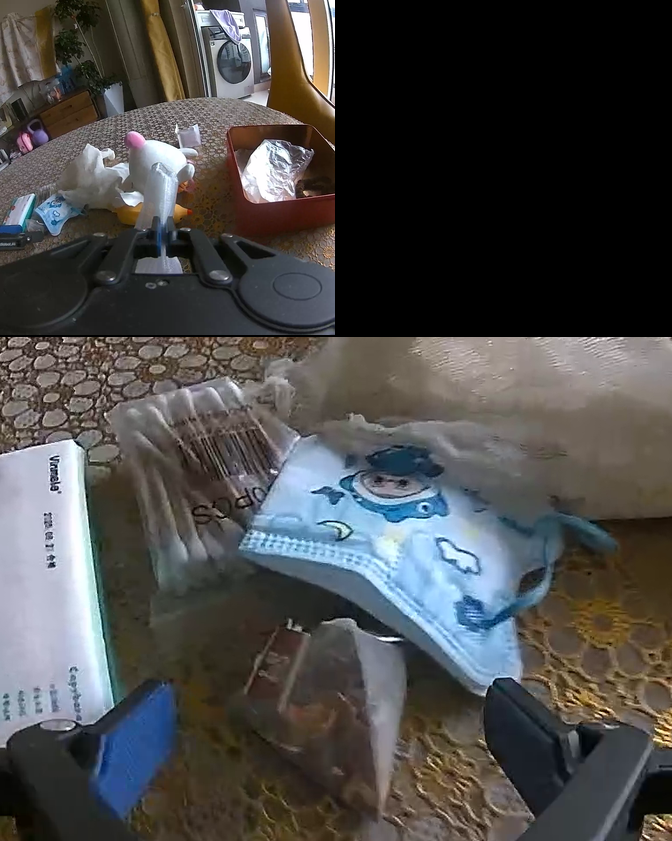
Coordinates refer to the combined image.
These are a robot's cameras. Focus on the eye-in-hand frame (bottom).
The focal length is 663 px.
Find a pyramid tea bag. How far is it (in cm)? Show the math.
Location: (329, 722)
Edges: (261, 651), (398, 738)
Size in the image = sqrt((398 - 261)^2 + (738 - 651)^2) = 162 px
Physical size ≈ 4.0 cm
Depth = focal length * physical size / size in the image = 663 * 4.0 / 162 = 16.4 cm
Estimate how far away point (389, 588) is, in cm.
16.2
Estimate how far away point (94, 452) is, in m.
0.232
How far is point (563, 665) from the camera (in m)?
0.182
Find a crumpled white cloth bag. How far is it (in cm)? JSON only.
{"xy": [515, 360], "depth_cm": 21.6}
